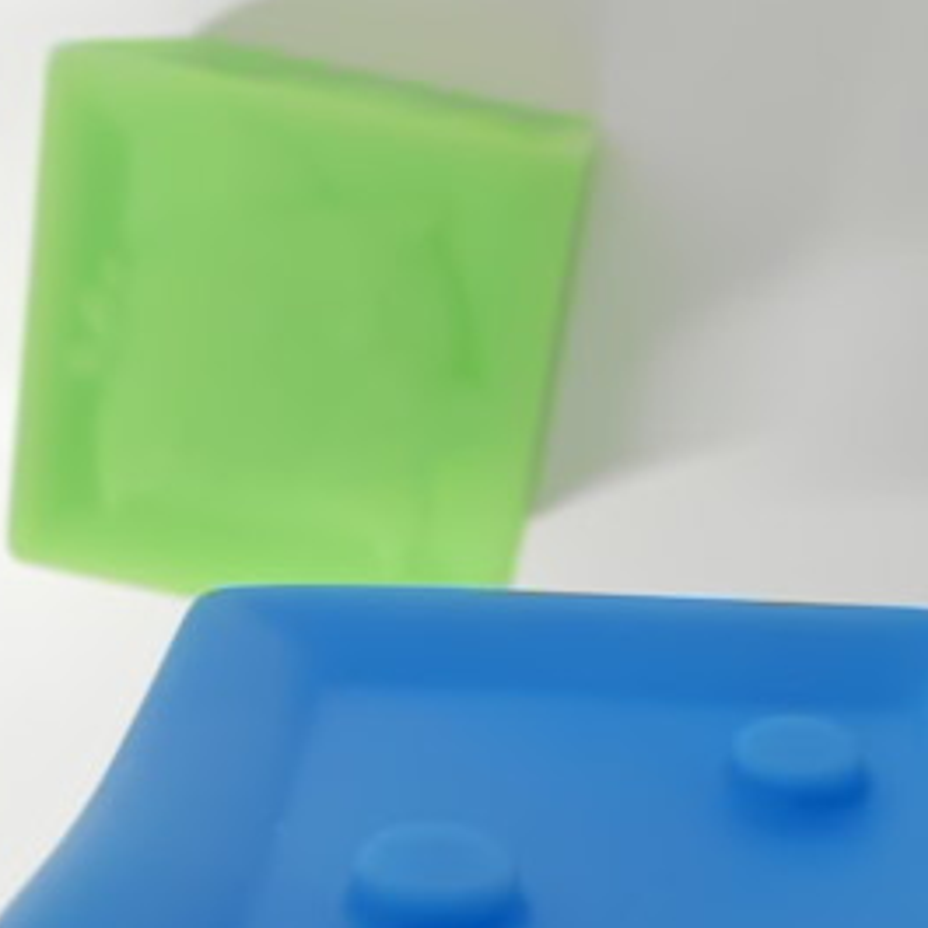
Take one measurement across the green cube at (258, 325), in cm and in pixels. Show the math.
Physical size ≈ 5.4 cm
Edges: (33, 286), (551, 377)
Size in the image = √((551 - 33)² + (377 - 286)²) = 526 px
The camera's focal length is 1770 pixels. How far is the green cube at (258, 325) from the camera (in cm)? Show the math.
Distance = focal length · physical size / size in the image = 1770 · 5.4 / 526 = 18.2 cm
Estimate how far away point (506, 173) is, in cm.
18.0
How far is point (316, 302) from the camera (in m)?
0.18
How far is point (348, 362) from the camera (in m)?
0.18
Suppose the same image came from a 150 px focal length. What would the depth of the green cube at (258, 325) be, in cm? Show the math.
Distance = focal length · physical size / size in the image = 150 · 5.4 / 526 = 1.5 cm
